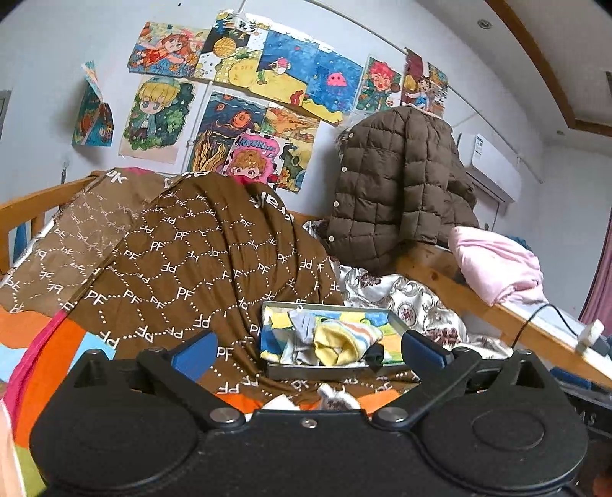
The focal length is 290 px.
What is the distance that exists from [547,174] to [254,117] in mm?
3152

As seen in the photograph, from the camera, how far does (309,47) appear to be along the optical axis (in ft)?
3.56

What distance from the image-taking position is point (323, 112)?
1.24 meters

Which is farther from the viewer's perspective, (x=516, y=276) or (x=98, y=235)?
(x=516, y=276)

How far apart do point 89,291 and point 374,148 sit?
3.256ft

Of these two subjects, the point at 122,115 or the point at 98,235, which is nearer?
the point at 98,235

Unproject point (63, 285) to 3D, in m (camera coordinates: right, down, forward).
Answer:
(-0.387, 0.032, 0.325)

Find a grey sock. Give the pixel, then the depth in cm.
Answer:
(302,329), 53.1 cm

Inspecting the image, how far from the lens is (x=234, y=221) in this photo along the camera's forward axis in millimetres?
788

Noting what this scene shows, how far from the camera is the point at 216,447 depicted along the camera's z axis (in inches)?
1.92

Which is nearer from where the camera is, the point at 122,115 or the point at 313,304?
the point at 313,304

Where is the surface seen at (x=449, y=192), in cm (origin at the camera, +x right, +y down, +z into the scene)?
(55.6, -29.0, 102.4)

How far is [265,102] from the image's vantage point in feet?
3.67

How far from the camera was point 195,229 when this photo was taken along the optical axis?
692 mm

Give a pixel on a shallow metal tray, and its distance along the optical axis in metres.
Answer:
[325,373], 0.504 metres

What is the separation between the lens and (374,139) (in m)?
0.99

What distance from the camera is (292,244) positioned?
32.96 inches

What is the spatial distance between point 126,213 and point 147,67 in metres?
0.71

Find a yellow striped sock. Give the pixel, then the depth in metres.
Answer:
[344, 340], 0.525 metres

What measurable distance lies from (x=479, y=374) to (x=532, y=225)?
133.79 inches
